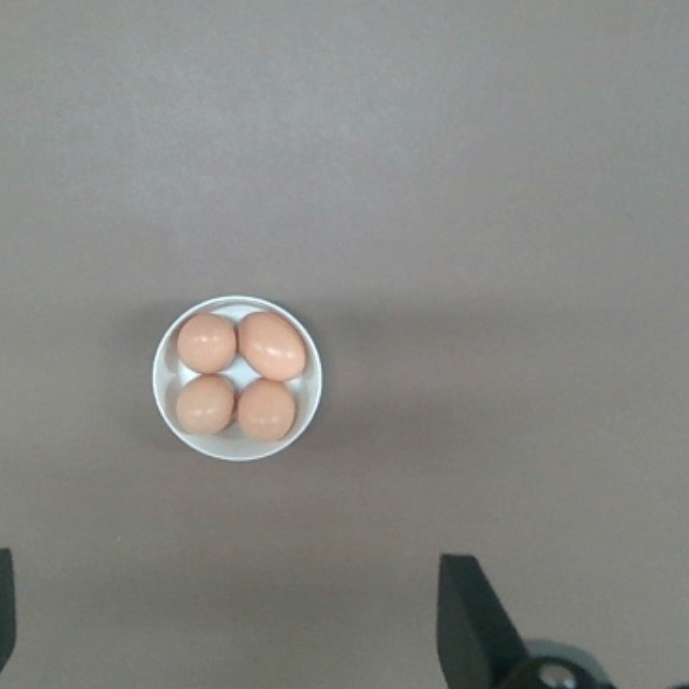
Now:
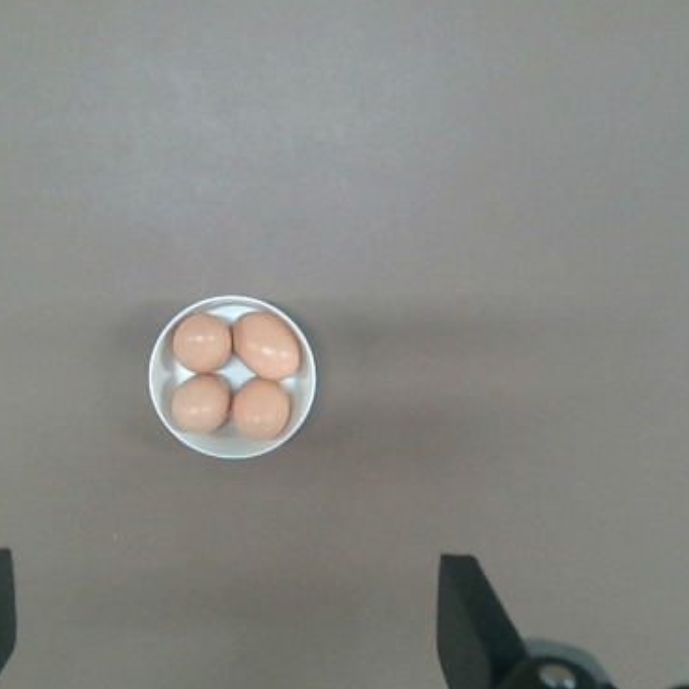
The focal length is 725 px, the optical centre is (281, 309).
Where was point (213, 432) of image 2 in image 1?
[218, 433]
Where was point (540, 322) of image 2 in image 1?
[547, 321]
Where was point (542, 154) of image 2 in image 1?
[550, 152]
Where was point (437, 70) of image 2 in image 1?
[445, 66]
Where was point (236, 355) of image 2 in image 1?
[241, 356]
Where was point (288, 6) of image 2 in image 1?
[294, 1]
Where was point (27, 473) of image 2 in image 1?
[29, 474]
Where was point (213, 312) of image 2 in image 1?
[218, 312]
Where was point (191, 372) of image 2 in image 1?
[195, 373]
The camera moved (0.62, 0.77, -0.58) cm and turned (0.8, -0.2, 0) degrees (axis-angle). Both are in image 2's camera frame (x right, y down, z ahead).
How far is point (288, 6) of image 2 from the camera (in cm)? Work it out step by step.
Same point in image 1: (294, 1)
Lens distortion: small
Corrected for the turn = (294, 1) rotated by (-0.8, 0.2, 0) degrees = (296, 13)
Shift in x = 296 - 288 = 8 px, too small to triangulate
Depth by eye ≈ 52.5 cm
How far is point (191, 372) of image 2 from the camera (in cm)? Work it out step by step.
Same point in image 1: (195, 373)
Lens distortion: small
Corrected for the turn = (195, 373) rotated by (-0.8, 0.2, 0) degrees = (197, 383)
Shift in y = 383 - 372 = 11 px
Pixels from centre = 383 - 309 = 74 px
Depth = (focal length × move down - pixels from centre × move ahead) / shift = (725 × 0.77 - 74 × (-0.58)) / 11 = (558.25 - (-42.92)) / 11 = 601.17 / 11 = 54.7 cm
